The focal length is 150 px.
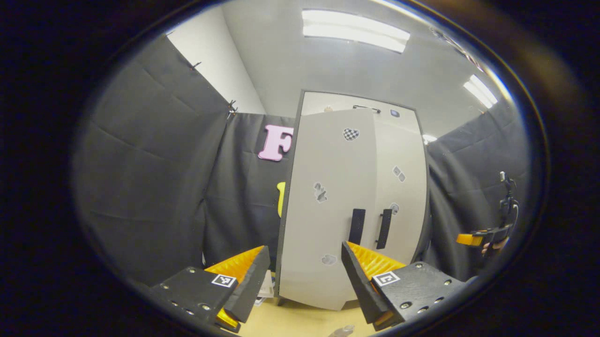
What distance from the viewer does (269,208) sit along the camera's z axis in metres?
1.004

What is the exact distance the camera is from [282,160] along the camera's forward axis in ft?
3.696

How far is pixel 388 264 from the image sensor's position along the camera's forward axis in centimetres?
7.8

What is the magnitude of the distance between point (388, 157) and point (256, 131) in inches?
40.44

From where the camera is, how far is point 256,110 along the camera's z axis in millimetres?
2341

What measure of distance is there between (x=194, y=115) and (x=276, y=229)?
1.085 meters

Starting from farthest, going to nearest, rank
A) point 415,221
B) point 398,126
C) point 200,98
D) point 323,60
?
1. point 323,60
2. point 200,98
3. point 398,126
4. point 415,221

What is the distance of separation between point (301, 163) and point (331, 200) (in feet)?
0.554

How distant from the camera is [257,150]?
1.118 meters

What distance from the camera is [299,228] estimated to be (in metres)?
0.444

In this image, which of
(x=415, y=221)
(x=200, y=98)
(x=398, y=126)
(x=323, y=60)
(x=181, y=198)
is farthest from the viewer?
(x=323, y=60)

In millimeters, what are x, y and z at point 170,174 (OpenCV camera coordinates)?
(-753, 20, 633)

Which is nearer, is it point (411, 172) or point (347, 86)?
point (411, 172)

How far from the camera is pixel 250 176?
1.046 metres

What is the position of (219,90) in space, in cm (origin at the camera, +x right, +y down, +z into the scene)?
(-86.6, -100.3, 123.0)

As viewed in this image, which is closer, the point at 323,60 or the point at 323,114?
the point at 323,114

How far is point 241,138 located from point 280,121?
376mm

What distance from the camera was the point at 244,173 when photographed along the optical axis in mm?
1045

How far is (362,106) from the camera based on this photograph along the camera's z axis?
539 millimetres

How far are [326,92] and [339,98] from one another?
69 mm

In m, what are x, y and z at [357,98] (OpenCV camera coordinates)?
(0.256, -0.370, 0.552)

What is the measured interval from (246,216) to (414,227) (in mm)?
977
